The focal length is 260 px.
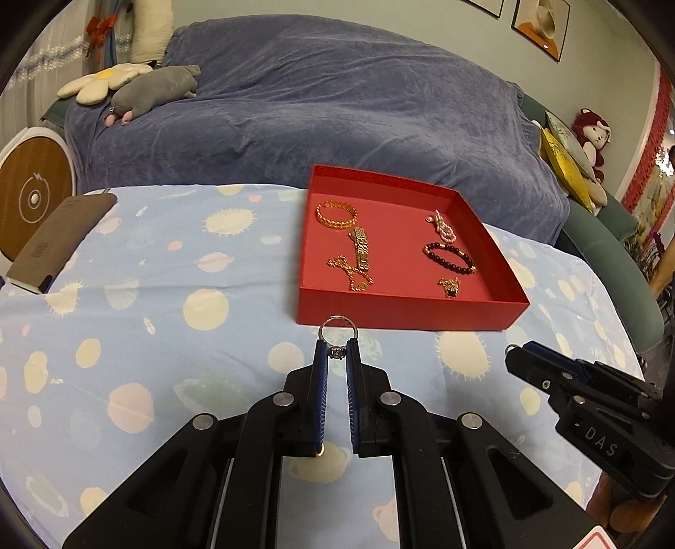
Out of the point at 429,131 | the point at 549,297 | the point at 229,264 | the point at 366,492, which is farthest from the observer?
the point at 429,131

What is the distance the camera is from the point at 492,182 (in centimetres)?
79.0

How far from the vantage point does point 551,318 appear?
300 mm

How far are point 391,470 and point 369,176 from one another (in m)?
0.367

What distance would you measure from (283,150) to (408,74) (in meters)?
0.771

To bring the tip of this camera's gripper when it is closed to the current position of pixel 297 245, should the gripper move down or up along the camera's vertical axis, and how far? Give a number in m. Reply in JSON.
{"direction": "up", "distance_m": 0.079}

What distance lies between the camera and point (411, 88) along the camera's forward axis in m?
0.910

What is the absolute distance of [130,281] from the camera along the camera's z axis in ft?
0.698

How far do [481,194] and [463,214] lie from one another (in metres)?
0.590

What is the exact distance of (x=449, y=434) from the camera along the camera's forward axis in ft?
0.207

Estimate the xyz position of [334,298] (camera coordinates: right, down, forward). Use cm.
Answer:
(-0.4, 1.1, 20.3)

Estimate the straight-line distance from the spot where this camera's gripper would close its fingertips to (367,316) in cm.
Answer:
9.4

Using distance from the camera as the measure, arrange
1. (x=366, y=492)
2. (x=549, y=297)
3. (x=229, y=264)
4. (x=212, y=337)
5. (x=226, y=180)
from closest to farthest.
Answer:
(x=366, y=492) < (x=212, y=337) < (x=229, y=264) < (x=549, y=297) < (x=226, y=180)

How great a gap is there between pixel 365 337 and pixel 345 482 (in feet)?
0.411

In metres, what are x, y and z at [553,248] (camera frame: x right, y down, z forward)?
(0.505, -0.084, 0.460)

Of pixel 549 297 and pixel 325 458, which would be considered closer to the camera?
pixel 325 458

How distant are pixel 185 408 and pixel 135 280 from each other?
0.153m

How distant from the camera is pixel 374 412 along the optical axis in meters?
0.072

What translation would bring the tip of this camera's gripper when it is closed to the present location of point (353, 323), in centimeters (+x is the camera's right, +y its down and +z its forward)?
(1.2, -0.1, 9.2)

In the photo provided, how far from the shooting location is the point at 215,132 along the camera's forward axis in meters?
0.647

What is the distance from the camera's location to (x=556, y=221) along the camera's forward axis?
2.849 feet

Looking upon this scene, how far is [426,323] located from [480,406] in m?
0.098

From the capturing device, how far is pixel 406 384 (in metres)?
0.206

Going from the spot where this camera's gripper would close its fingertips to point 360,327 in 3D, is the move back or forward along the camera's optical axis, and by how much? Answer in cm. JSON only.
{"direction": "forward", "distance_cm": 10.5}

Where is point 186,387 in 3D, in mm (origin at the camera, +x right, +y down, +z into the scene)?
(-119, 81, 167)

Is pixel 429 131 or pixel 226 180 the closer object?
pixel 226 180

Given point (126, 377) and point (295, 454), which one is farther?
point (126, 377)
